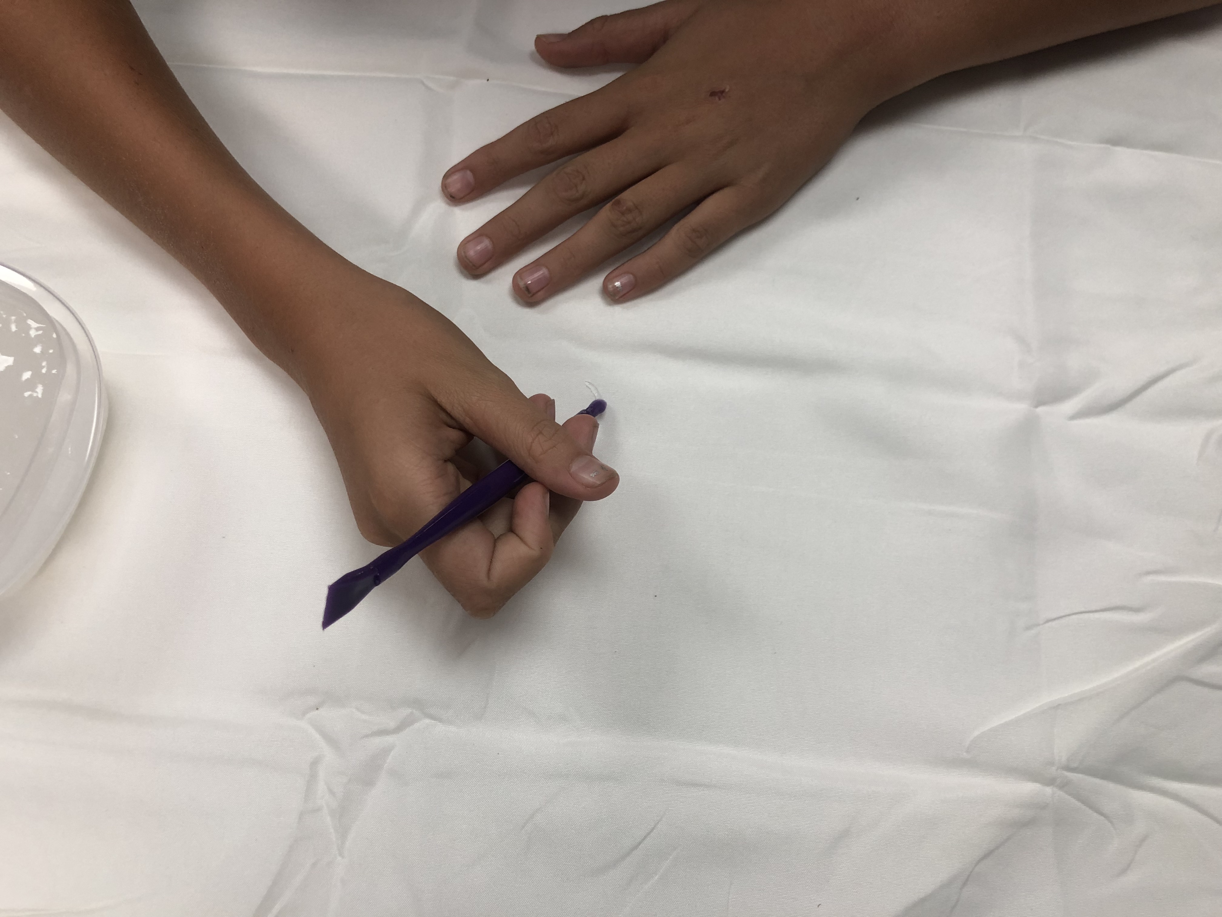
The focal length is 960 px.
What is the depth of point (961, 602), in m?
0.430
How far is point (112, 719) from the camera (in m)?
0.411
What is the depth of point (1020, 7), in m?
0.483
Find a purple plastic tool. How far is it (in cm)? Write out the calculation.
Location: (430, 533)
Edges: (323, 614), (606, 404)
Apparent size = sqrt((606 - 323)^2 + (614 - 404)^2) = 352 px
Actual size ≈ 13.5 cm
Depth = focal length * actual size / apparent size = 960 * 13.5 / 352 = 36.8 cm
